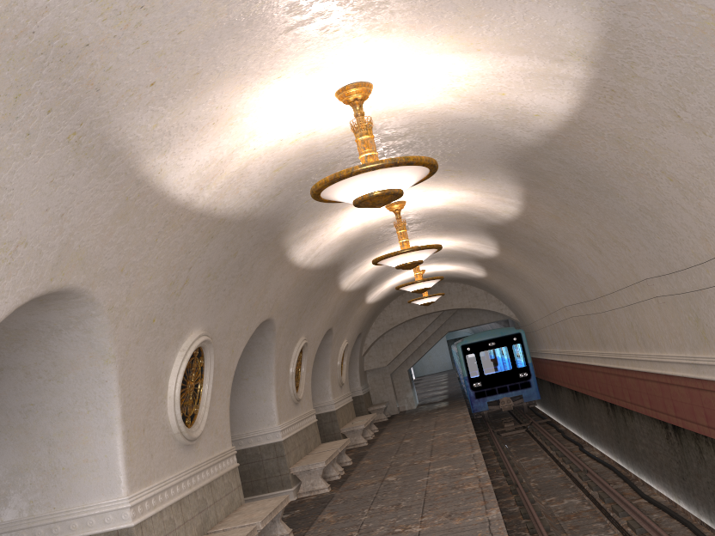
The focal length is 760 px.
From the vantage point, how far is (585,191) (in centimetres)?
812

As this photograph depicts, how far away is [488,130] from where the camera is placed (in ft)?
24.0

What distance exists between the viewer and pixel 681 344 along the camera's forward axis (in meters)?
8.69

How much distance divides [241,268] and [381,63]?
3766mm

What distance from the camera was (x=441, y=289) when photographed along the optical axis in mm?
24888

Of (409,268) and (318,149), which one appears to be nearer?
(318,149)

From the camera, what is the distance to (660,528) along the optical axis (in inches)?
363

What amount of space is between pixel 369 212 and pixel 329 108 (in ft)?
15.0

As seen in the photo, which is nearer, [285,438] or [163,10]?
[163,10]

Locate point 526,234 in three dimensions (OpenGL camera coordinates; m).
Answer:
(2.66, 0.53, -12.05)

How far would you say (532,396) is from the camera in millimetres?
23516

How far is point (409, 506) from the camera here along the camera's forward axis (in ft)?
32.1

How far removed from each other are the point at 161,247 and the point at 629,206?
4.53m

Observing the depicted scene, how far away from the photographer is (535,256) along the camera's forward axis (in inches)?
529

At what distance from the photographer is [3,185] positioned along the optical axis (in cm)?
407

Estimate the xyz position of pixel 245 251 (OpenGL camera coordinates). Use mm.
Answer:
(-1242, 185, -8430)

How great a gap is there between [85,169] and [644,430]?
10.1 m

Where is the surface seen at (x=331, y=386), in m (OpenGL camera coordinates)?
(-0.64, -2.89, -18.45)

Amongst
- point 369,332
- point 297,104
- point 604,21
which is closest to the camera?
point 604,21

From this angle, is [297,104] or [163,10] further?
[297,104]

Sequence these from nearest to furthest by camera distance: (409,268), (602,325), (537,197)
1. (537,197)
2. (409,268)
3. (602,325)

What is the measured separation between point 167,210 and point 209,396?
3.35 m

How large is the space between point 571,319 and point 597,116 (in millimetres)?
9743
